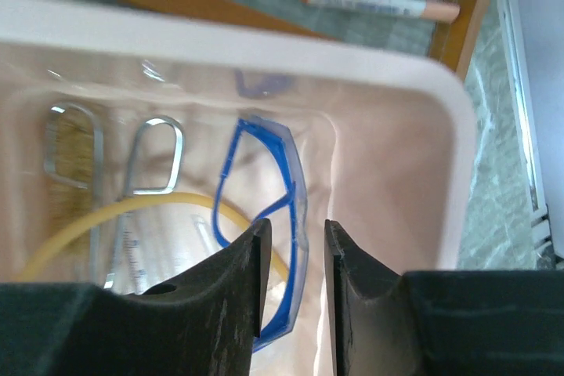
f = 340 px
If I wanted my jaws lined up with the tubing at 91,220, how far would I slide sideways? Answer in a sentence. The lateral offset of the tubing at 91,220 from the gripper fingertips is 11.8 centimetres to the left.
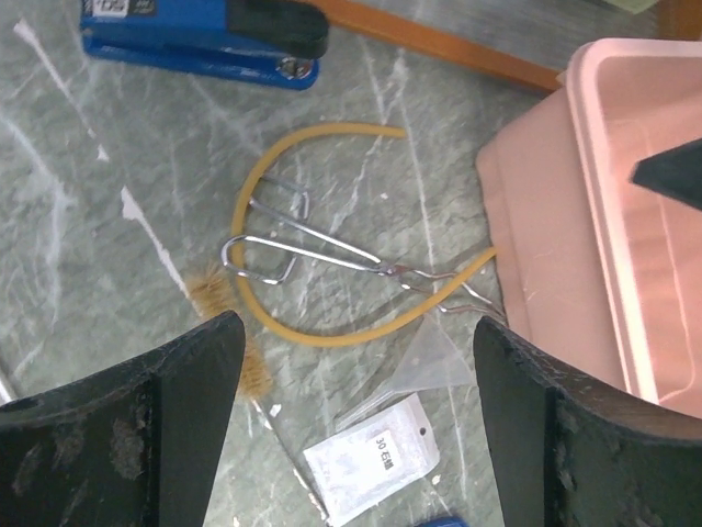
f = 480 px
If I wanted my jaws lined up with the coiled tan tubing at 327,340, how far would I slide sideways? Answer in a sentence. The lateral offset of the coiled tan tubing at 327,340 from the gripper fingertips is 3.0 centimetres to the left.
